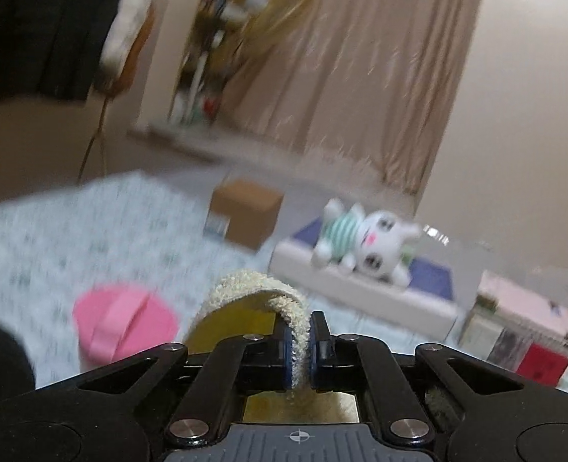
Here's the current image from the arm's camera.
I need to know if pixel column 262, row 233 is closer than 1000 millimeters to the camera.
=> yes
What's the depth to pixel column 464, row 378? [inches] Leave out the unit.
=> 3
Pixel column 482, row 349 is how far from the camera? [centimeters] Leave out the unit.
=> 59
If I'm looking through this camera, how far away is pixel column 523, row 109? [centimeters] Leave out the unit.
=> 120
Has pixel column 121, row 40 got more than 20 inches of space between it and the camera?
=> yes
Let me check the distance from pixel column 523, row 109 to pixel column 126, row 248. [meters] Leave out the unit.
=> 1.42
